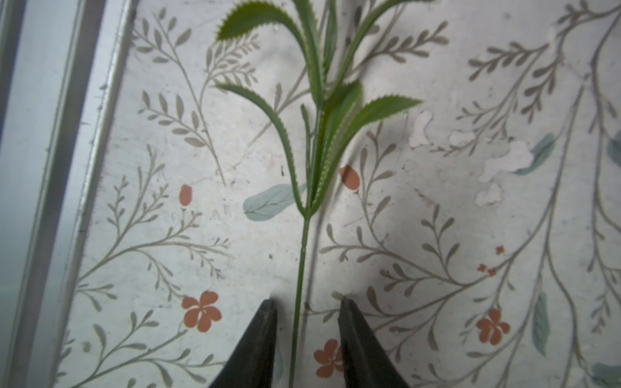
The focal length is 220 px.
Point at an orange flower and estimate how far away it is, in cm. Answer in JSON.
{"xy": [203, 313], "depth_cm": 9.8}
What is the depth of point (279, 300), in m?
0.098
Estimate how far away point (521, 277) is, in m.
0.097
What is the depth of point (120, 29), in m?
0.087
